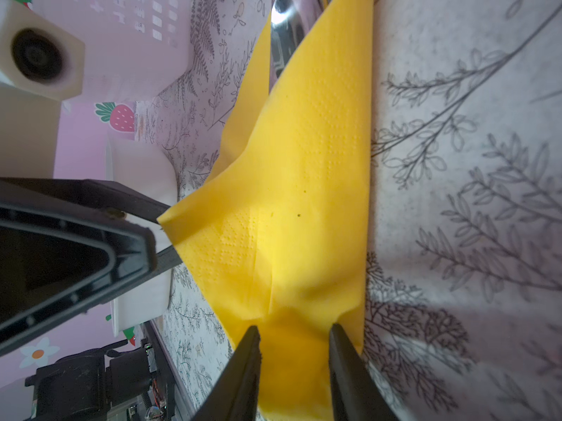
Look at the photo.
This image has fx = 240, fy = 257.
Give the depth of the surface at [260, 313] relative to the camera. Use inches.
around 4.4 inches

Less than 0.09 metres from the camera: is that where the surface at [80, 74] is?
no

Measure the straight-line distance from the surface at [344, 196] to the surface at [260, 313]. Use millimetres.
around 64 millimetres

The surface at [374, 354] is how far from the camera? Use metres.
around 0.091 metres

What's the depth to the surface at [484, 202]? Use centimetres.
around 6.2 centimetres

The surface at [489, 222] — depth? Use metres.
around 0.061 metres

